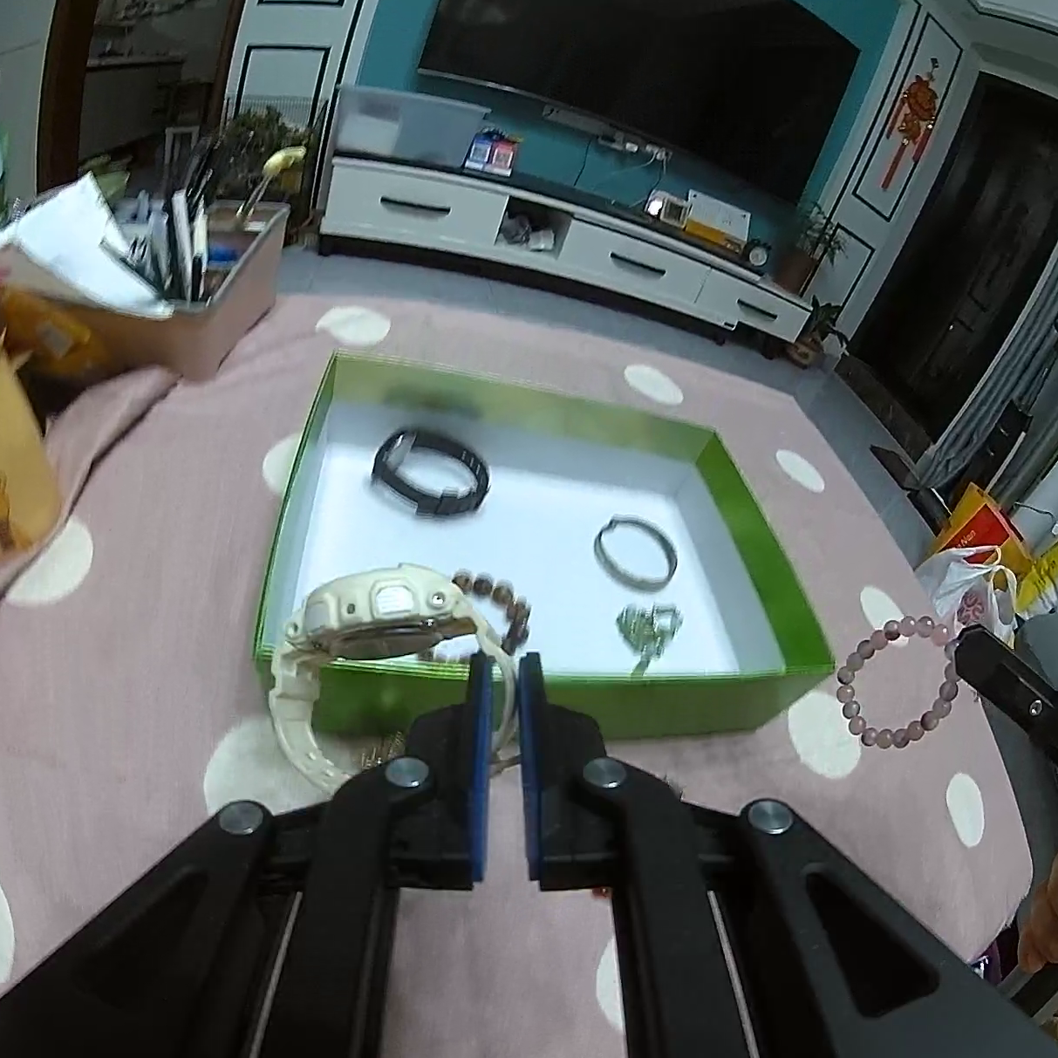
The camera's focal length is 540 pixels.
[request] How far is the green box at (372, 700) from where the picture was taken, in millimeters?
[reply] About 197 millimeters.
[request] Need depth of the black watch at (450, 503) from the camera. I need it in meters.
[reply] It's 0.324 meters away.
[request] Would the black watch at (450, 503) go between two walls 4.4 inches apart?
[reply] Yes
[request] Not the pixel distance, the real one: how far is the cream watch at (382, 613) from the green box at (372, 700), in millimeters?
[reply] Looks like 98 millimeters.
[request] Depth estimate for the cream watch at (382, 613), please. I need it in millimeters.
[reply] 114 millimeters, roughly.
